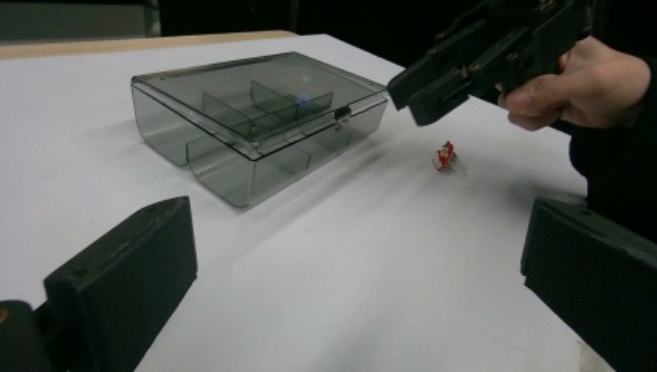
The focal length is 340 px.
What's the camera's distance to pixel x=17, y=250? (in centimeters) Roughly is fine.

17 cm

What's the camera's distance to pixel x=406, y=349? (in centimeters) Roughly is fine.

17 cm

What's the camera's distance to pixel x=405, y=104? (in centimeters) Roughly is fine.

27 cm

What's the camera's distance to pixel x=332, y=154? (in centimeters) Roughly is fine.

29 cm

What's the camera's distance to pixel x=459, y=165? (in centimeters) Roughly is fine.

35 cm

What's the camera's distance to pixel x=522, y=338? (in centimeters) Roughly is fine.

19 cm

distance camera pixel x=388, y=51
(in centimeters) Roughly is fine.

130 cm

